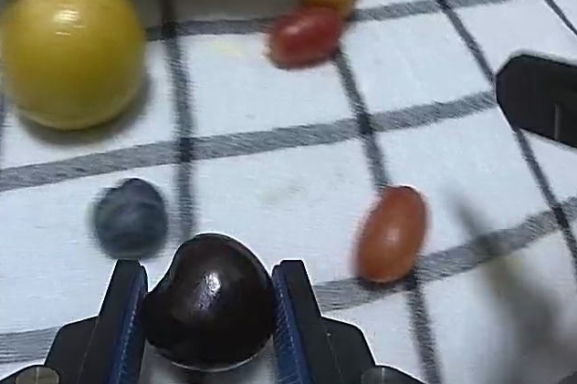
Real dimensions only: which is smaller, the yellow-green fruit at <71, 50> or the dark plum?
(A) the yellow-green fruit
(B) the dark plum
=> (B)
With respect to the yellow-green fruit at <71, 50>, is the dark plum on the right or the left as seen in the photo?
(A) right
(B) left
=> (A)
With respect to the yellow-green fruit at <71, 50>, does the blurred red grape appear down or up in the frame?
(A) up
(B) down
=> (B)
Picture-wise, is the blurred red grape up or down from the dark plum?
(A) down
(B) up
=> (B)
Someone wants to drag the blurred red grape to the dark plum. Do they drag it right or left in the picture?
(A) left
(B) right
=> (A)
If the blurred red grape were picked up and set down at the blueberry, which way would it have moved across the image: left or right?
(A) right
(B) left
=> (B)
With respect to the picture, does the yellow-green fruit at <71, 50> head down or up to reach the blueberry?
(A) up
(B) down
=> (B)
